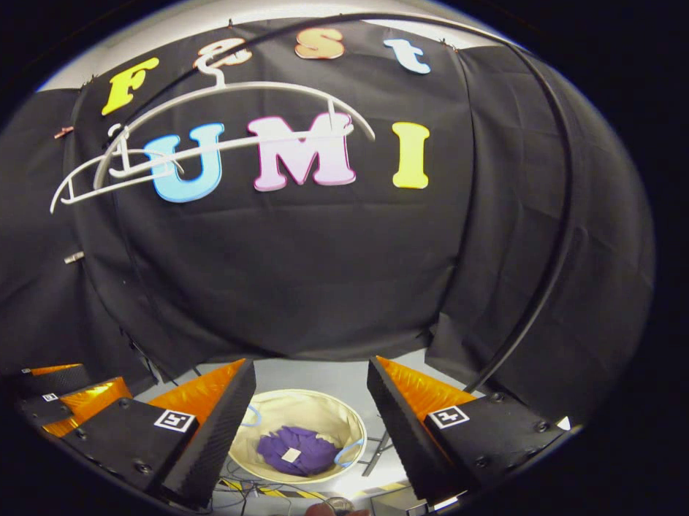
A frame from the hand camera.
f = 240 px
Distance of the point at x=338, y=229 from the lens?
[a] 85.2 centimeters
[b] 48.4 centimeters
[a] 85.2 centimeters

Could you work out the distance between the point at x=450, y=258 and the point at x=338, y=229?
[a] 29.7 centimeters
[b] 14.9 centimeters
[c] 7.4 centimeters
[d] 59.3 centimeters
[d] 59.3 centimeters

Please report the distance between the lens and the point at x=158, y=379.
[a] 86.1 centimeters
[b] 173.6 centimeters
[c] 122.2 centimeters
[a] 86.1 centimeters

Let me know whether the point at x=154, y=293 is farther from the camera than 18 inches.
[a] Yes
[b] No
[a] Yes

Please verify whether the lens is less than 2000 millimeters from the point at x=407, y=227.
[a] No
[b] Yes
[b] Yes

